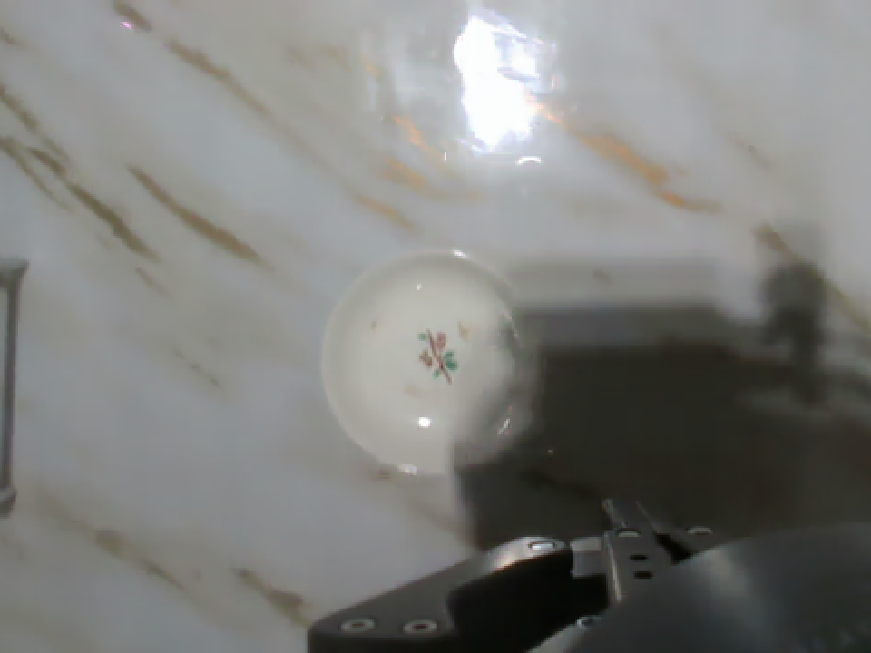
Prompt: Teleop here, how wide is the plate so I can set the jaws? Use cm.
Response: 9.4 cm, roughly.

